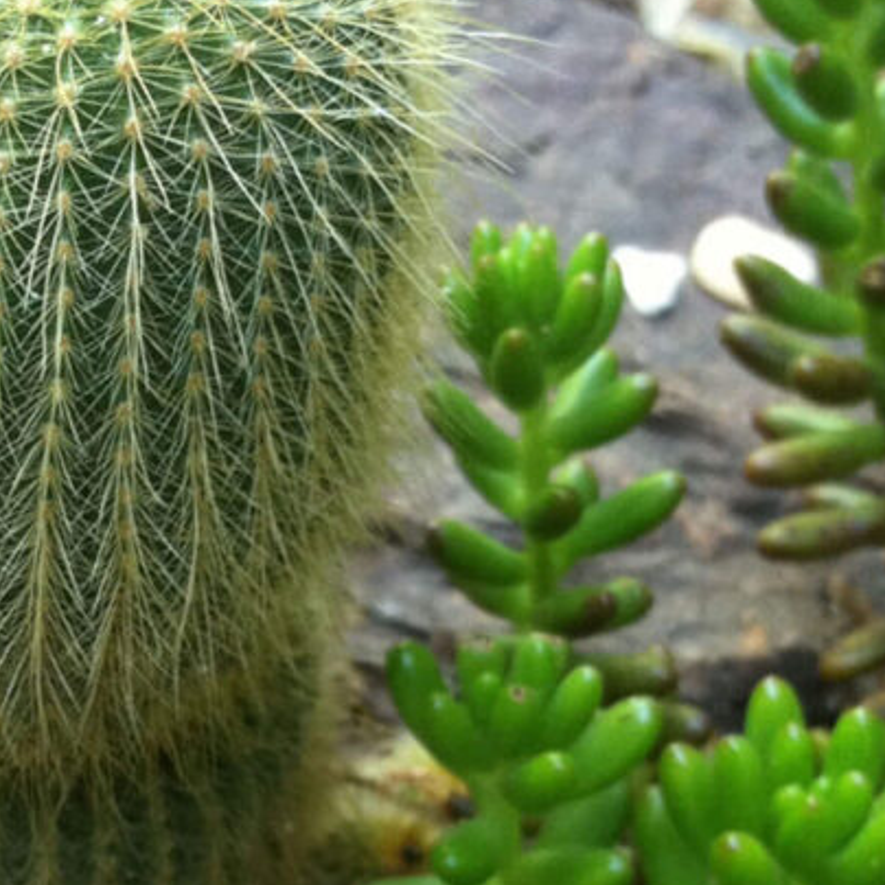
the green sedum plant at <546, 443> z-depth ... 35 cm
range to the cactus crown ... 27 cm
